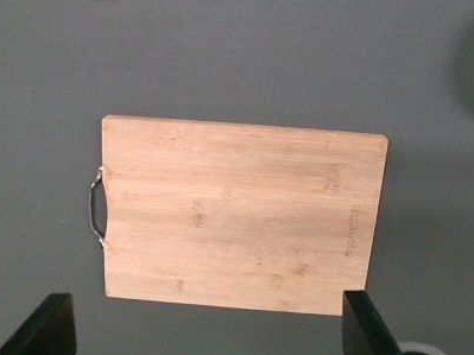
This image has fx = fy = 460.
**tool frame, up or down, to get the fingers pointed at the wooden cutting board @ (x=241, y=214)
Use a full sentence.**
To aim directly at the wooden cutting board @ (x=241, y=214), the end effector must shift, in its own frame, down.

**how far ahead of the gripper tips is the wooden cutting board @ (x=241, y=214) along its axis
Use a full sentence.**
Along the gripper's pointing direction, the wooden cutting board @ (x=241, y=214) lies ahead of the fingertips by 393 mm.

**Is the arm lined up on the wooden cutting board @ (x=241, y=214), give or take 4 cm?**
no

